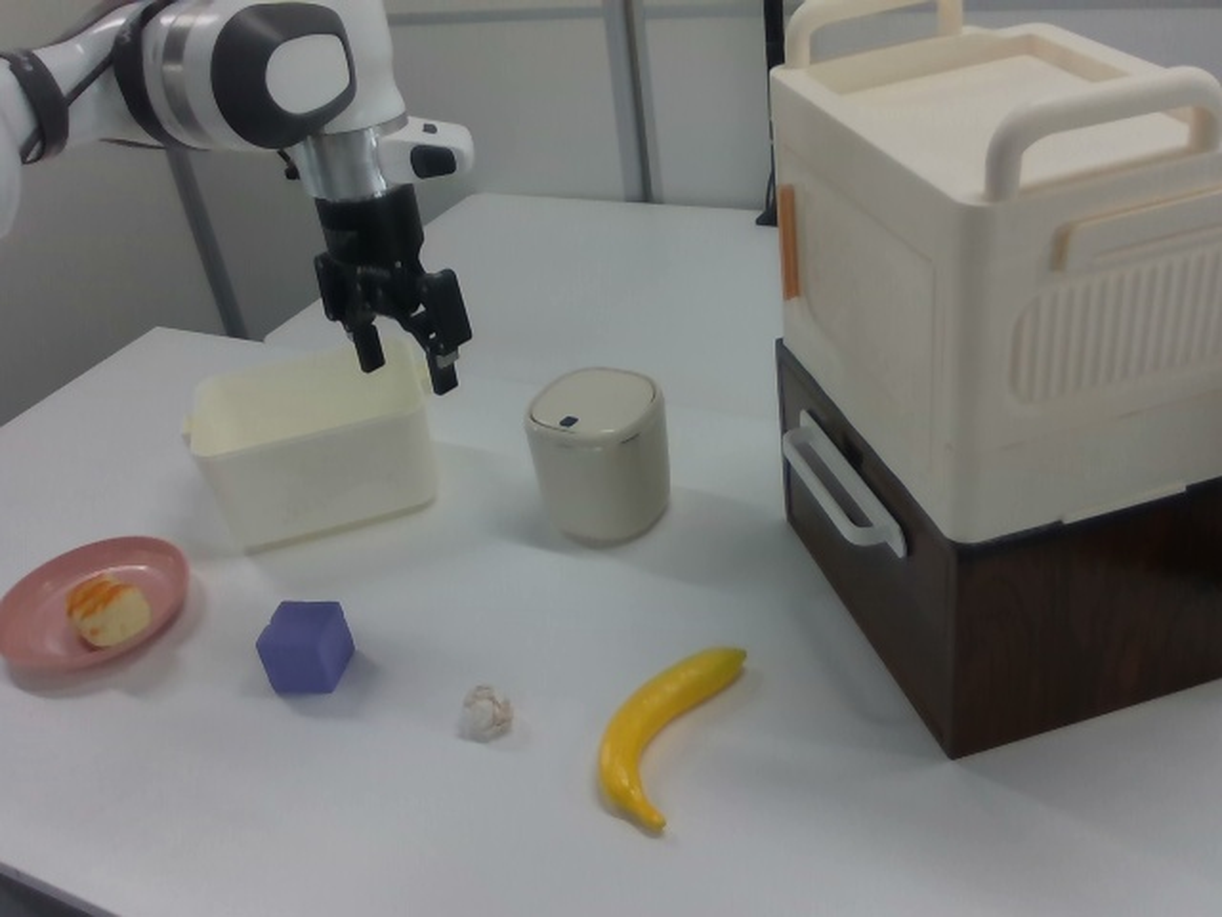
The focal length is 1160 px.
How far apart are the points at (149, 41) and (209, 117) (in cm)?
6.4
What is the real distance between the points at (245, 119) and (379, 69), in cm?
12.6
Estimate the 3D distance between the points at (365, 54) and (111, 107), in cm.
17.2
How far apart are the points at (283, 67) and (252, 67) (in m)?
0.020
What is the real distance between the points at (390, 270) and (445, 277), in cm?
4.7
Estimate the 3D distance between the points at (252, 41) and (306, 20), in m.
0.046
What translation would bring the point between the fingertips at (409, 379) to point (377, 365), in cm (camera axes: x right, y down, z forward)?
-3.2, -1.3, 2.5
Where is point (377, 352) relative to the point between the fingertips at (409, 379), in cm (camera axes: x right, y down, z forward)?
-3.1, -2.4, 2.2
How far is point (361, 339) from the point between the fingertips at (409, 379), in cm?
5.4
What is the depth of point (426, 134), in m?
0.845
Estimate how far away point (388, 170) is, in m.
0.841
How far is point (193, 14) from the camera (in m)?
0.733
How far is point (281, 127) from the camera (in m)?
0.749
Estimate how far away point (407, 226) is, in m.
0.880
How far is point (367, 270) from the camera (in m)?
0.912
